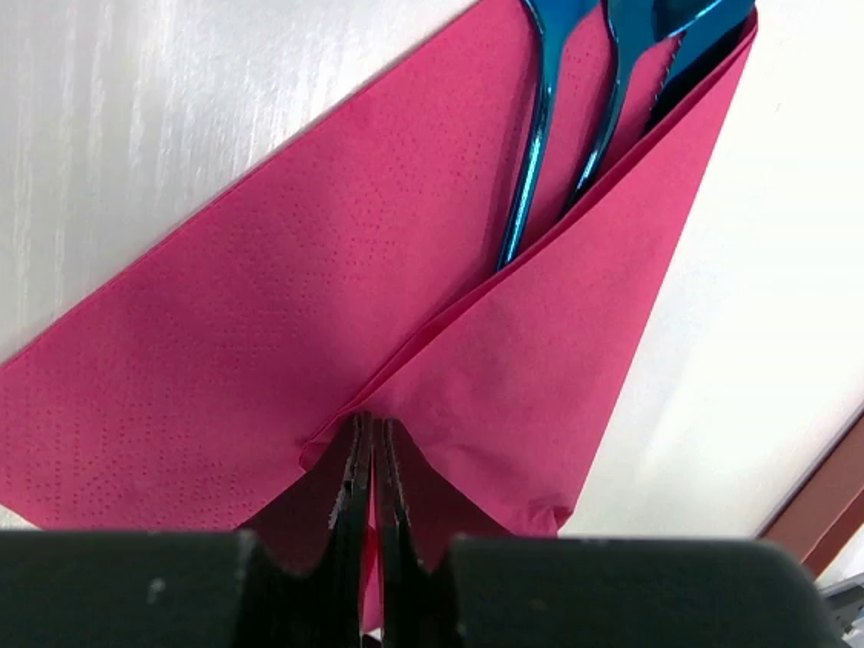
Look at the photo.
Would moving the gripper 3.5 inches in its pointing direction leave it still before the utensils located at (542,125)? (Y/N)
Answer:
N.
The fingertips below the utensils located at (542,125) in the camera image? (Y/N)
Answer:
Y.
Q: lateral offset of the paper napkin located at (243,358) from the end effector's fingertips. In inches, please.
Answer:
left: 1.0
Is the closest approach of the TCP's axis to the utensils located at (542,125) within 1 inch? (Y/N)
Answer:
N.
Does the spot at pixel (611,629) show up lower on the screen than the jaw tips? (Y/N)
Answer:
Y.
